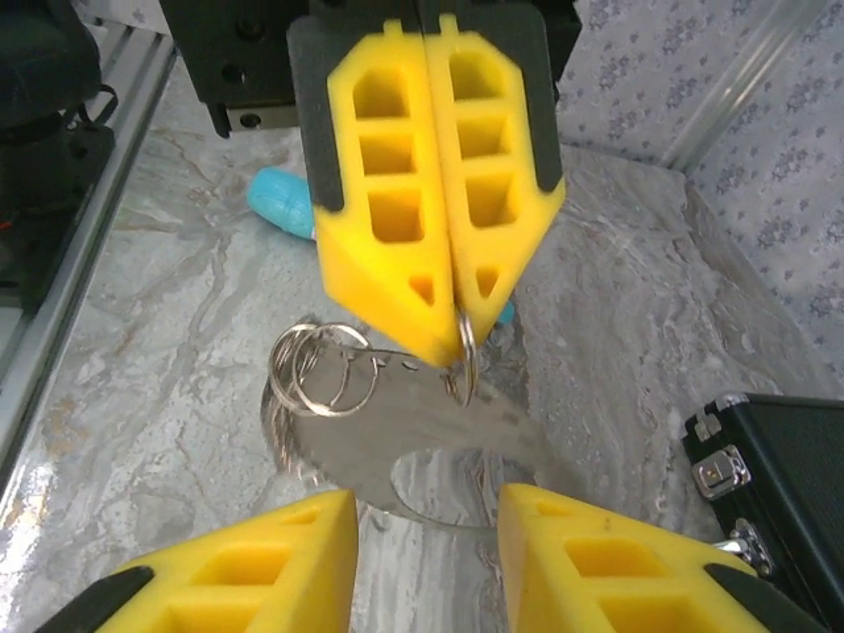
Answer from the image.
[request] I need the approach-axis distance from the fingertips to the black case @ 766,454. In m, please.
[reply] 0.201 m.
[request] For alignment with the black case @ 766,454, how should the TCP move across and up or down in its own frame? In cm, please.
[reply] 23.1 cm to the right / 15.8 cm down.
